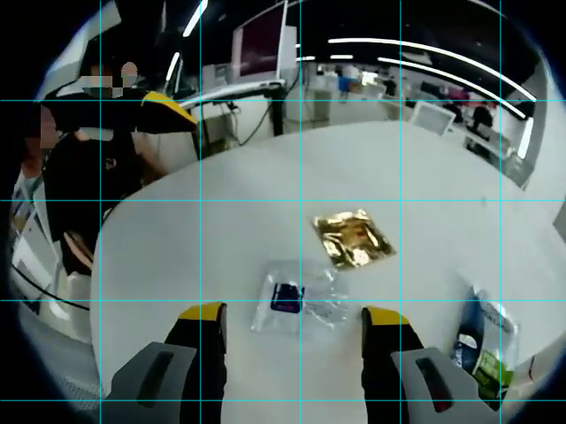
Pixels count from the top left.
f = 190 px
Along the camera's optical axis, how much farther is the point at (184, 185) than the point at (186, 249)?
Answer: 9.5 cm
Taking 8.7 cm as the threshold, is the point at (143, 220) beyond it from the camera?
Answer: yes
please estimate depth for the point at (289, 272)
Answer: 14.5 cm
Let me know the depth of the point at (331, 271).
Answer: 14.4 cm
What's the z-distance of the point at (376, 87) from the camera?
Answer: 213.4 cm
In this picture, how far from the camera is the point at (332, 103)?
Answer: 219.8 cm
